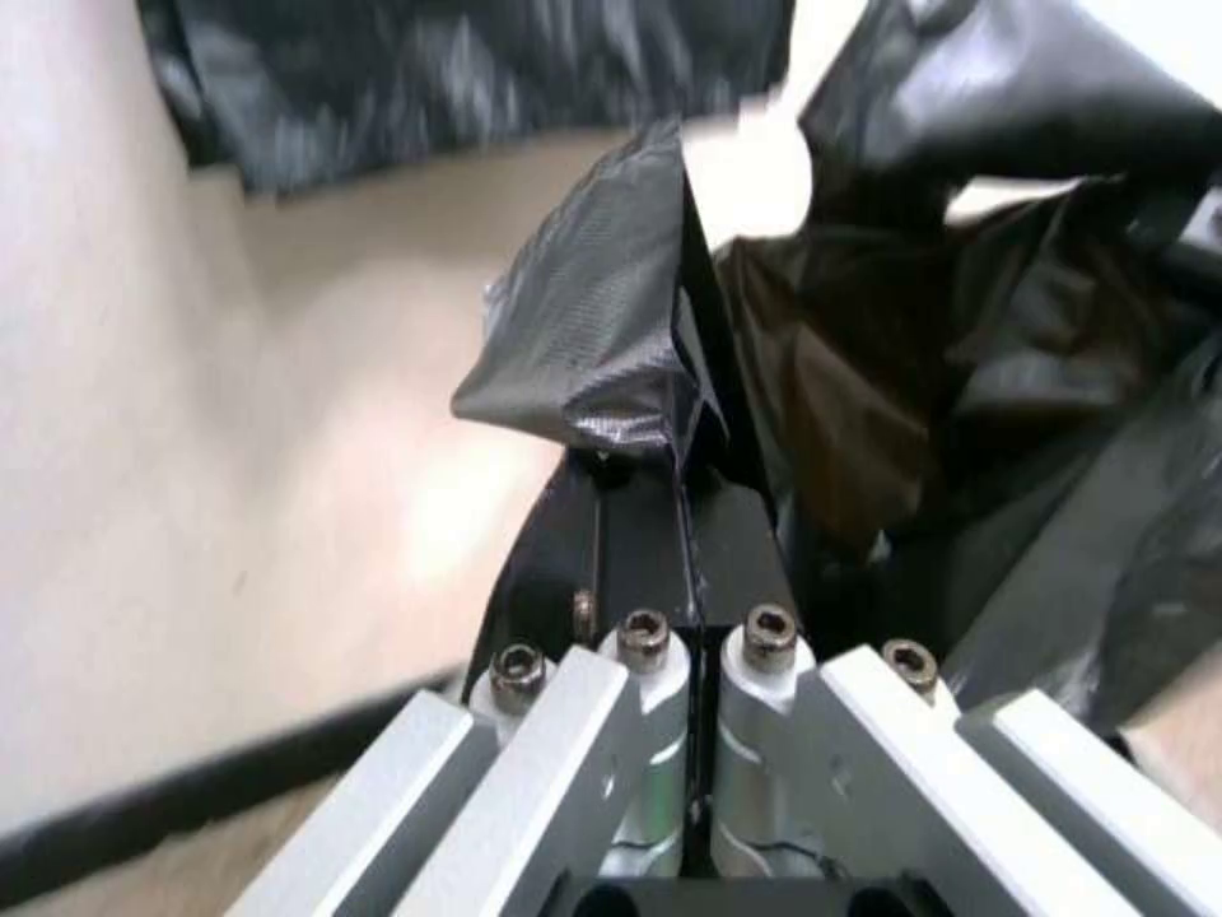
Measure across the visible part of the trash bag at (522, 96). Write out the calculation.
True span ≈ 26.3 cm
Edges: (166, 96), (744, 96)
Span in the image = 744 − 166 = 578 px
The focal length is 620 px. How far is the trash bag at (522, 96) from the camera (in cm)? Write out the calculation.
Depth = focal length × true span ÷ span in the image = 620 × 26.3 ÷ 578 = 28.2 cm
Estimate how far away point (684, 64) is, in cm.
30.1
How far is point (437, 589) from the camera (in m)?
0.49
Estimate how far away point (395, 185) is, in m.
0.38
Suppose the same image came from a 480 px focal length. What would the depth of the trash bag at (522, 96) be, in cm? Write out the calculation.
Depth = focal length × true span ÷ span in the image = 480 × 26.3 ÷ 578 = 21.8 cm
